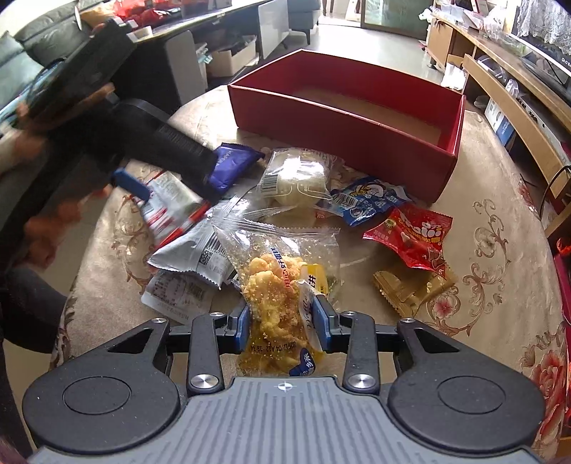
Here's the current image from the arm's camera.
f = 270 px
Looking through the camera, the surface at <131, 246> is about twenty-five centimetres away.
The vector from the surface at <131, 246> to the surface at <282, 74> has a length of thirty-three centimetres.
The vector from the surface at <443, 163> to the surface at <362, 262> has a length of twelve centimetres.
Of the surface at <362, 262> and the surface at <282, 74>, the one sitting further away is the surface at <282, 74>.
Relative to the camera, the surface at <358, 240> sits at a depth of twenty-four centimetres.
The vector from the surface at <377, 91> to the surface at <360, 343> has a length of forty centimetres.
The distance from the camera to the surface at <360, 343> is eight centimetres.
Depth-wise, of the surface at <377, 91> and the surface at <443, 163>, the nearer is the surface at <443, 163>.
